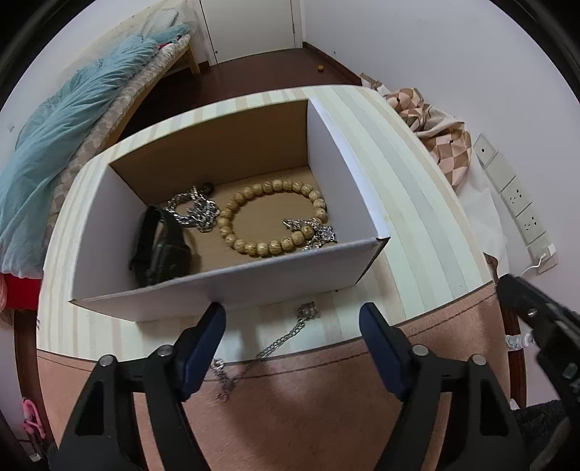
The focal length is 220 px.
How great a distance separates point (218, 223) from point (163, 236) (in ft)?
0.153

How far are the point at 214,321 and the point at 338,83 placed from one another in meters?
1.535

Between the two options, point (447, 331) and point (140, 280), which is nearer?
point (447, 331)

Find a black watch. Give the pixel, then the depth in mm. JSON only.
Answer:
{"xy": [160, 250], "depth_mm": 130}

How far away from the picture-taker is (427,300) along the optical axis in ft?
0.453

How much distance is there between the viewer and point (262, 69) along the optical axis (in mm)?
1339

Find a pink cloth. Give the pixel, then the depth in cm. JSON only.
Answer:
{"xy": [290, 417], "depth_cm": 11.3}

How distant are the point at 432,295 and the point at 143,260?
0.231 m

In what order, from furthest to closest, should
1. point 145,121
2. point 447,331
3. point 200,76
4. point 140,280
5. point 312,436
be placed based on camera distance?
point 200,76, point 145,121, point 140,280, point 447,331, point 312,436

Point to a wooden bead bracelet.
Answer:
[272, 217]

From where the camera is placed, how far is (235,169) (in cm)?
18.3

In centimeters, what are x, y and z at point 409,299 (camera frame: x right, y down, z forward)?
(8.4, 3.8, 14.0)

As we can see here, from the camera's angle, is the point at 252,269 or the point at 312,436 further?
the point at 312,436

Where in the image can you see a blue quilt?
(73, 120)

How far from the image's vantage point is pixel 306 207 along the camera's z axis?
0.579 feet

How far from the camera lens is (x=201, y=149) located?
0.513 feet

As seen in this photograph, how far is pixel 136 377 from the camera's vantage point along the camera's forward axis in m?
0.056

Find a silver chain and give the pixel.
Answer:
(276, 344)

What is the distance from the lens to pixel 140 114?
1.248 meters

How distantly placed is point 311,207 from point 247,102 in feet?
0.687

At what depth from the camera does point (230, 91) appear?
1.176 metres

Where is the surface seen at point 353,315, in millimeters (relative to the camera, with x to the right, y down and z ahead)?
(42, 46, 140)

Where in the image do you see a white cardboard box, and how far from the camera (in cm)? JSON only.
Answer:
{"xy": [225, 286], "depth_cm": 9.8}
